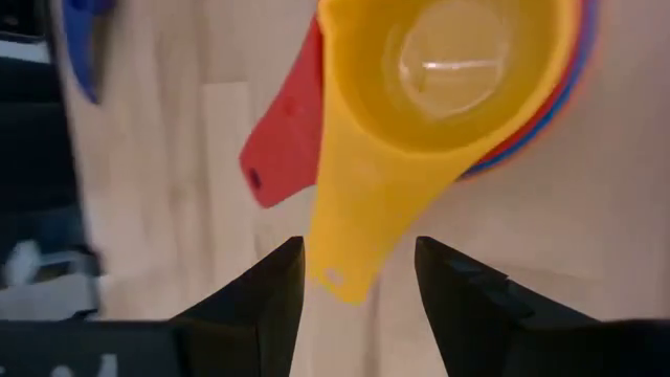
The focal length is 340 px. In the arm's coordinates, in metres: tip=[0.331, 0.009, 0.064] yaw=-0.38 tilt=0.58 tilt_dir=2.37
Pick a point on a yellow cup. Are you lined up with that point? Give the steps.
Yellow cup: at (420, 119)
Spot straight below the gripper: (376, 240)
Gap right in the image ≈ 0.013 m
Gap up in the image ≈ 0.041 m
Image right, in the arm's axes = (cos(yaw), sin(yaw)) = (cos(-0.38), sin(-0.38)) = (0.929, -0.371)
Image up, in the arm's axes = (-sin(yaw), cos(yaw)) = (0.371, 0.929)
Move = gap right * image right + gap up * image up = 0.013 * (0.929, -0.371) + 0.041 * (0.371, 0.929) = (0.027, 0.033) m
Target = tip + move = (0.331, 0.009) + (0.027, 0.033) = (0.358, 0.042) m
Distance to move = sqrt(0.027^2 + 0.033^2) = 0.043 m
Lined up (within 0.02 m)? 0.043 >= 0.02, so no
